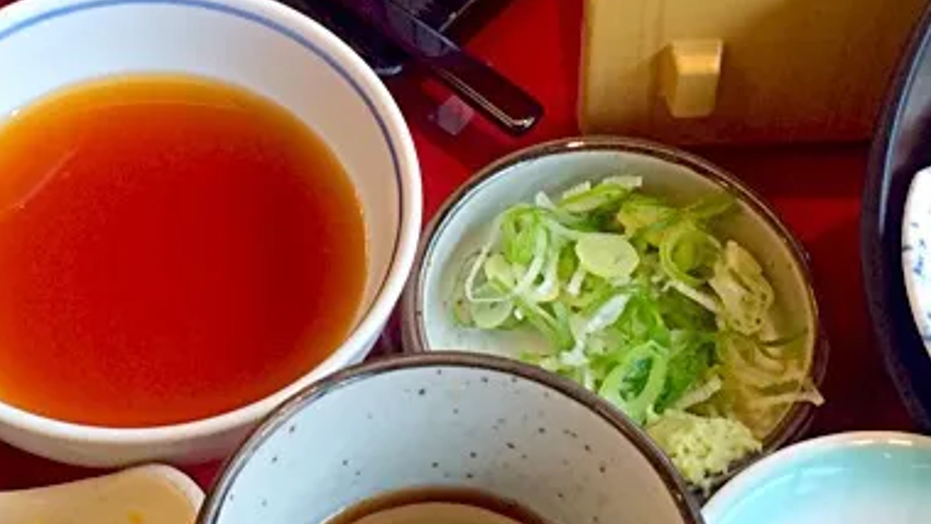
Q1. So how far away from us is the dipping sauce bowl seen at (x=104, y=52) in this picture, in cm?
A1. Somewhere near 54.5 centimeters.

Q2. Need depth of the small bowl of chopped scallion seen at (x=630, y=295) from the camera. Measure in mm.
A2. Roughly 518 millimeters.

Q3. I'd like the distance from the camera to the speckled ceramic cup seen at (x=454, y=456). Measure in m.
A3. The depth is 0.474 meters.

